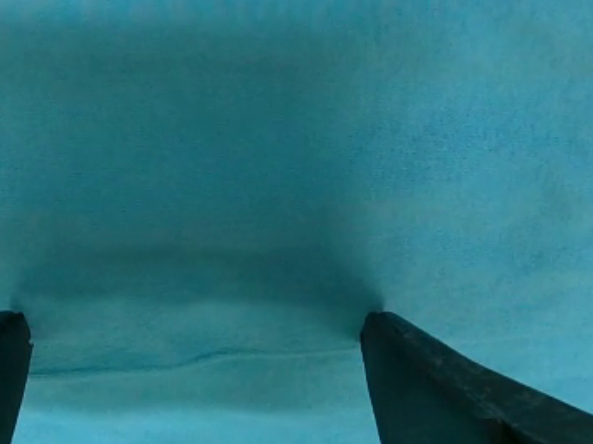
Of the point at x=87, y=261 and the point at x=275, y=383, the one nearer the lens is the point at x=87, y=261.
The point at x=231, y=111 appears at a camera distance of thirteen centimetres.
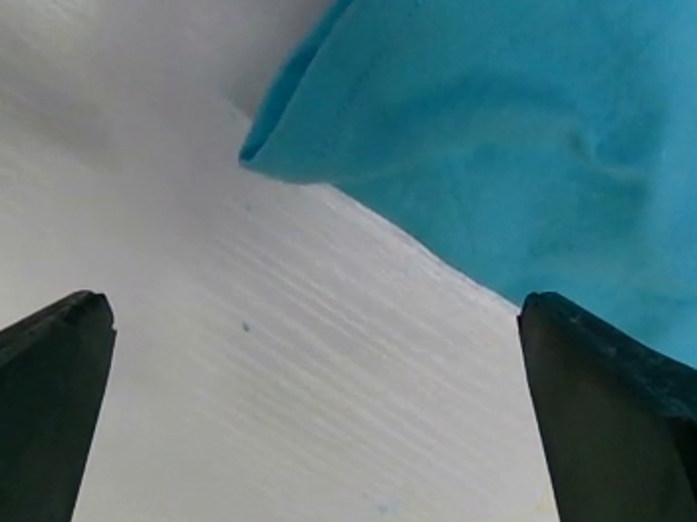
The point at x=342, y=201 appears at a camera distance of eighteen centimetres.
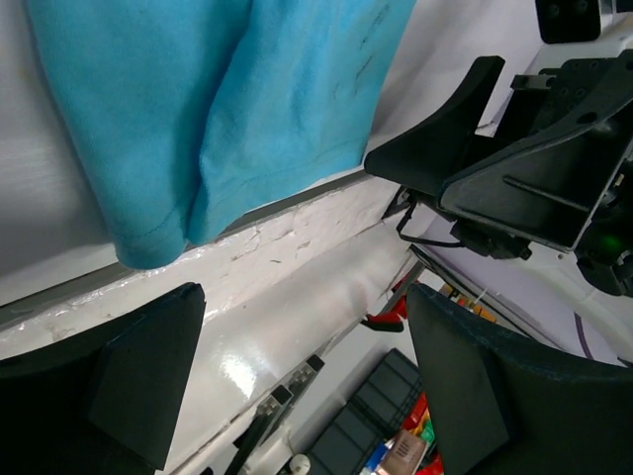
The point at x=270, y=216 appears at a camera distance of twenty-five centimetres.
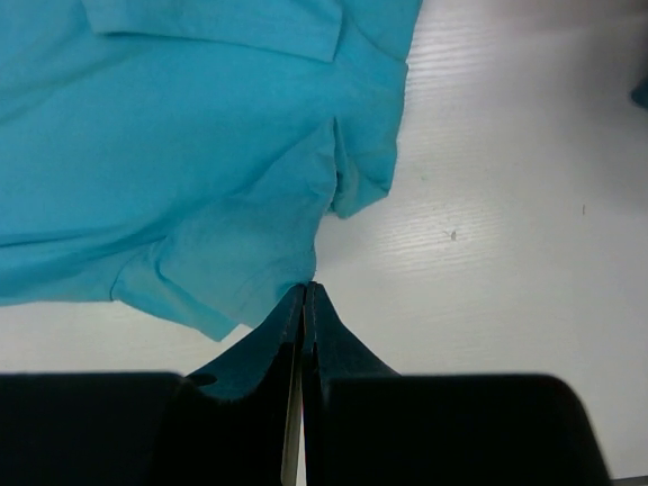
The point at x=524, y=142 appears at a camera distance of twenty-nine centimetres.
